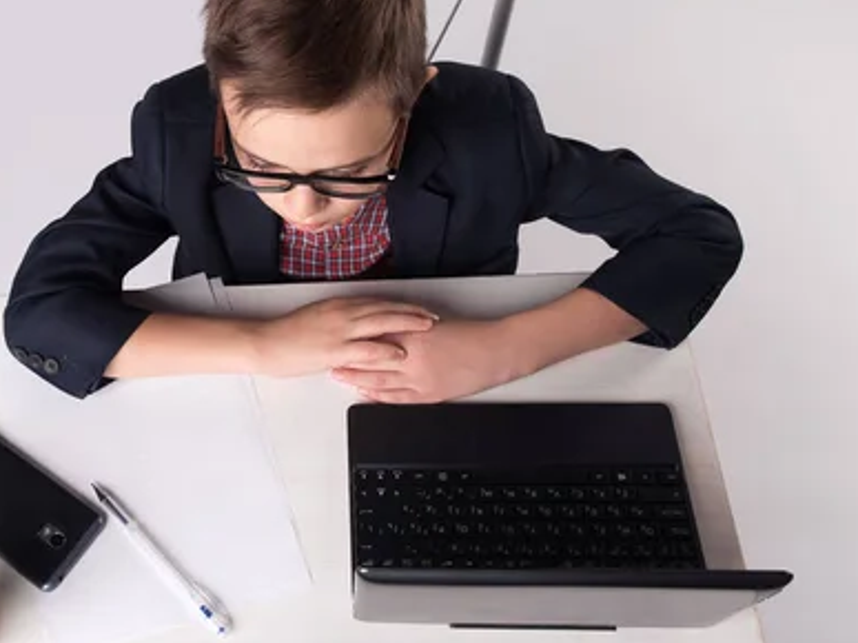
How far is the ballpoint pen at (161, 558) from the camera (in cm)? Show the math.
Edges: (91, 484), (231, 630)
Actual size parallel to the image plane ≈ 17.3 cm
Apparent size = sqrt((231 - 91)^2 + (630 - 484)^2) = 202 px
Focal length ≈ 920 px
Distance from the camera = focal length * actual size / apparent size = 920 * 17.3 / 202 = 78.8 cm
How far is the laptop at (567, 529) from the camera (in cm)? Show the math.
Edges: (350, 570), (791, 573)
Actual size parallel to the image plane ≈ 38.7 cm
Apparent size = sqrt((791 - 350)^2 + (573 - 570)^2) = 441 px
Distance from the camera = focal length * actual size / apparent size = 920 * 38.7 / 441 = 80.7 cm
